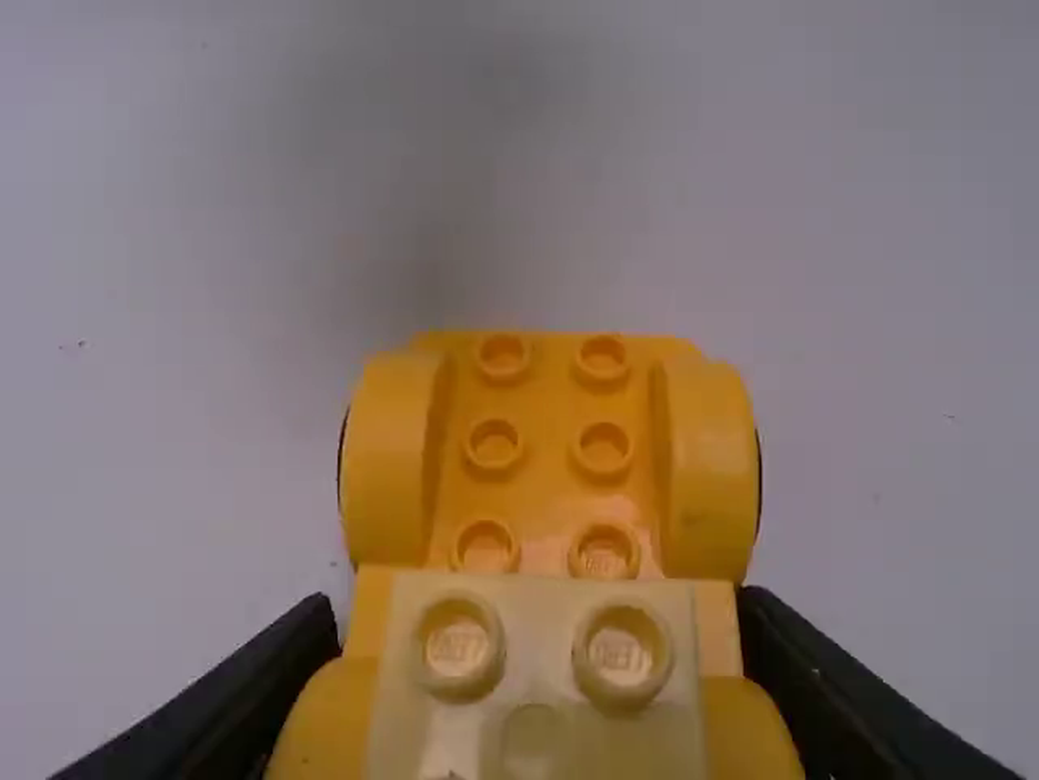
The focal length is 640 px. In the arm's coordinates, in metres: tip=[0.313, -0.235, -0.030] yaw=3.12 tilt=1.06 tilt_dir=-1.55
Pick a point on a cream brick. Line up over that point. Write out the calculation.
Cream brick: at (528, 736)
Where the gripper would land: (536, 626)
Error right in the image ≈ 0.001 m
Error up in the image ≈ -0.017 m
Image right, in the arm's axes = (cos(yaw), sin(yaw)) = (cos(3.12), sin(3.12)) = (-1.000, 0.022)
Image up, in the arm's axes = (-sin(yaw), cos(yaw)) = (-0.022, -1.000)
Move = error right × image right + error up × image up = 0.001 × (-1.000, 0.022) + (-0.017) × (-0.022, -1.000) = (-0.001, 0.017) m
Target = tip + move = (0.313, -0.235) + (-0.001, 0.017) = (0.312, -0.218) m
Distance to move = √((-0.001)² + 0.017²) = 0.017 m
Already lined up (within 0.02 m)? 0.017 < 0.02, so yes
